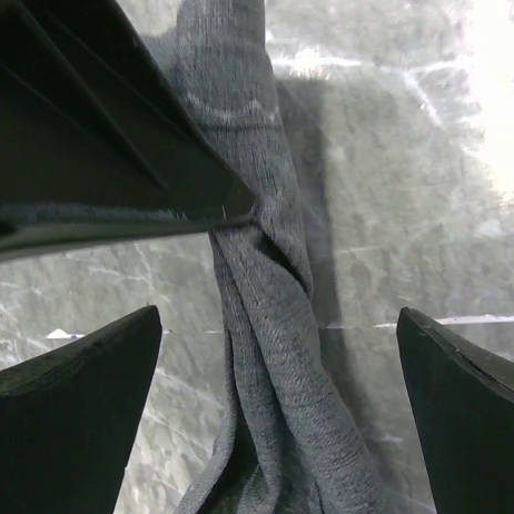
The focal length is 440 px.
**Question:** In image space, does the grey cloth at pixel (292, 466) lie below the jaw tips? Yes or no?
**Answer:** yes

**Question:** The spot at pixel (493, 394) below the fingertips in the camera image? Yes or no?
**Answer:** yes

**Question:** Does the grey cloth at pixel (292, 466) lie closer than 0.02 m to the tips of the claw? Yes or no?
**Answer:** no

